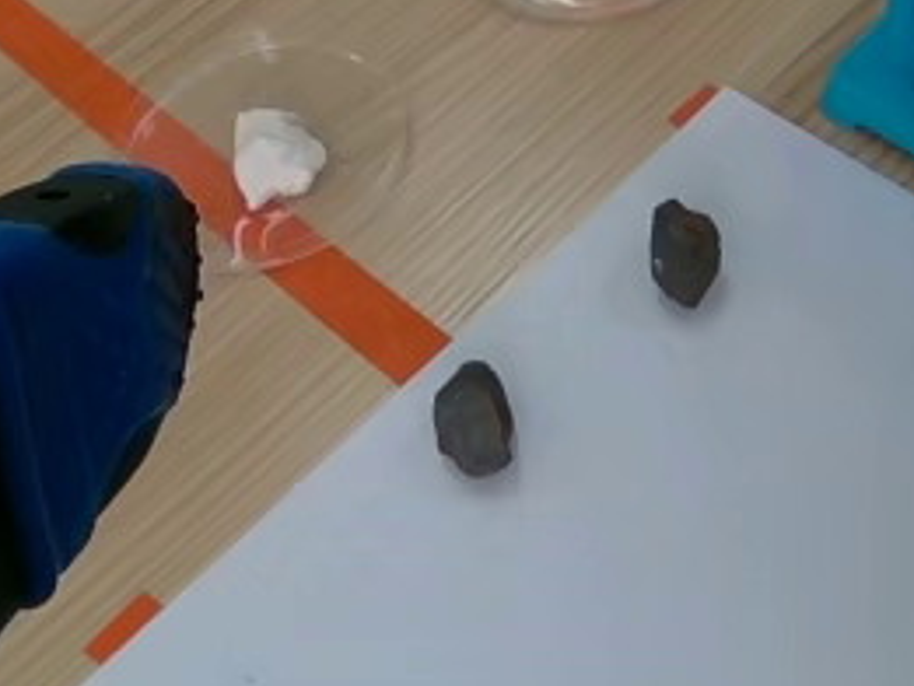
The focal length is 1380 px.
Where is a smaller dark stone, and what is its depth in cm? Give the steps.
Pixel: (474, 428)
Opposite edges: (474, 362), (474, 477)
Size in pixels = 477 - 362 = 115 px
Actual size ~ 2.9 cm
Depth = focal length * actual size / size in pixels = 1380 * 2.9 / 115 = 34.8 cm
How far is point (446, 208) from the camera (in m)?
0.41
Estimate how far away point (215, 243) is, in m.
0.41
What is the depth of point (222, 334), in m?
0.39
